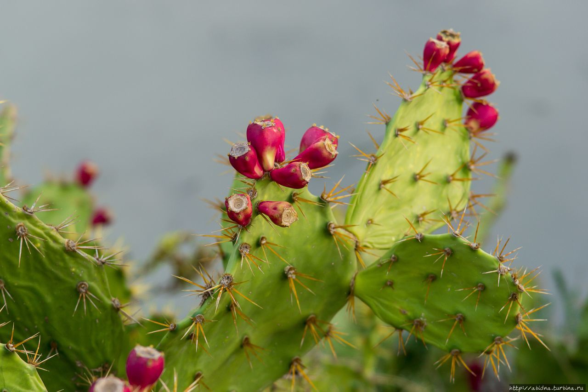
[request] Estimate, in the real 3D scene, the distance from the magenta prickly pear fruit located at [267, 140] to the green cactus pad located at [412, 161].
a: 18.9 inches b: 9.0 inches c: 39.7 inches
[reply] b
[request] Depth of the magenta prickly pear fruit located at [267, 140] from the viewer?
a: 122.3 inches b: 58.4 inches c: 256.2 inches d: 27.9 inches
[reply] d
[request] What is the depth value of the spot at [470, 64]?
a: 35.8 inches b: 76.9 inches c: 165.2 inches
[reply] a
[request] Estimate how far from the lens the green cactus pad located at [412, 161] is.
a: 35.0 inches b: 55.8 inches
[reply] a
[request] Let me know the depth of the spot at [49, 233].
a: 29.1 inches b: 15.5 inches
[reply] a
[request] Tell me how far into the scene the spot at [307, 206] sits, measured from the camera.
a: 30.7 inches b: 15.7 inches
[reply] a
